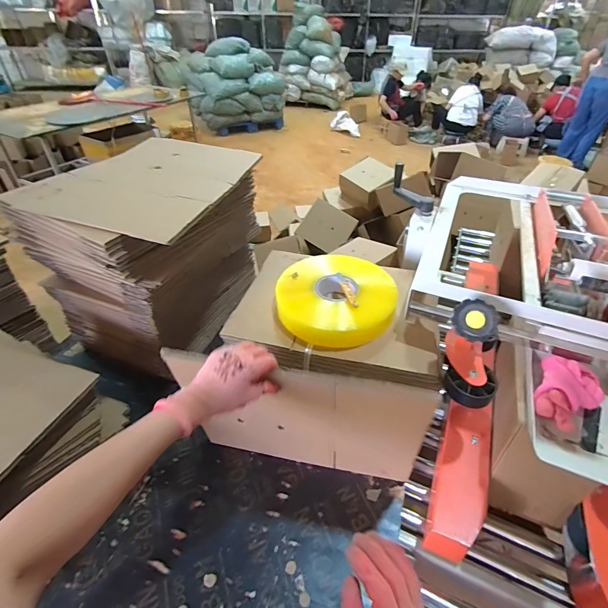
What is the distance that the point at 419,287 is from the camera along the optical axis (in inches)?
24.58

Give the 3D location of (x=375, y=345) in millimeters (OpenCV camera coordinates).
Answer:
(137, 74, 667)

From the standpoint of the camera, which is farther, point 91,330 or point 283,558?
point 91,330

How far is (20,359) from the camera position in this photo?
67.7cm

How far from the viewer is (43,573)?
0.340 meters

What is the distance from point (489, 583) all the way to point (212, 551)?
474 mm

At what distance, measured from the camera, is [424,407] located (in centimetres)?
49.4

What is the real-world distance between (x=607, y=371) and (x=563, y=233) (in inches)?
11.21

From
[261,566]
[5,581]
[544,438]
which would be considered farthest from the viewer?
[261,566]

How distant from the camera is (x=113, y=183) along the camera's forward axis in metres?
0.766

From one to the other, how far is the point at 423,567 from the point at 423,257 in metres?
0.556

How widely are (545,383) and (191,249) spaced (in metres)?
0.683

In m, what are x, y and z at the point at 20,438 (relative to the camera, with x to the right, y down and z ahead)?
(-0.432, 0.201, 0.570)

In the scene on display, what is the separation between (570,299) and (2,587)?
0.846 m

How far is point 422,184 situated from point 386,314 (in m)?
1.239

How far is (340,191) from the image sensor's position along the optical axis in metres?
2.281

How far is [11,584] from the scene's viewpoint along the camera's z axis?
1.046 feet

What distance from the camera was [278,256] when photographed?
895mm

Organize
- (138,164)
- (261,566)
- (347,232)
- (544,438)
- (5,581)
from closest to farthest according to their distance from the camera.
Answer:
(5,581)
(544,438)
(261,566)
(138,164)
(347,232)

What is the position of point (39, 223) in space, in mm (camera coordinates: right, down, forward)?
(-525, -165, 704)

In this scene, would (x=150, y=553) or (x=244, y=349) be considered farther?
(x=150, y=553)

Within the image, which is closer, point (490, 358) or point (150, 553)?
point (150, 553)

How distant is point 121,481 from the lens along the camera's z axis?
394 millimetres
